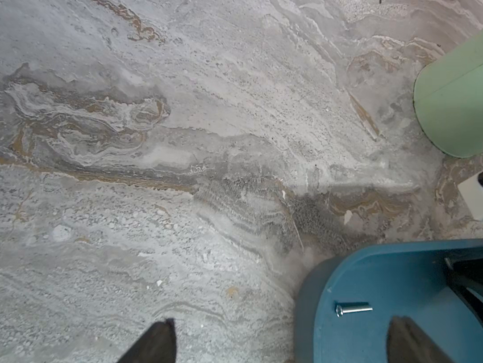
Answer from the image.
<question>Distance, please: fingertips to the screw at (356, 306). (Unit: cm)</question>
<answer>Around 16.8 centimetres to the screw at (356, 306).</answer>
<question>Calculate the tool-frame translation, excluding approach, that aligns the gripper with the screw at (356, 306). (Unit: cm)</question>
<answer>The gripper should go 5.9 centimetres right and 11.9 centimetres down.</answer>
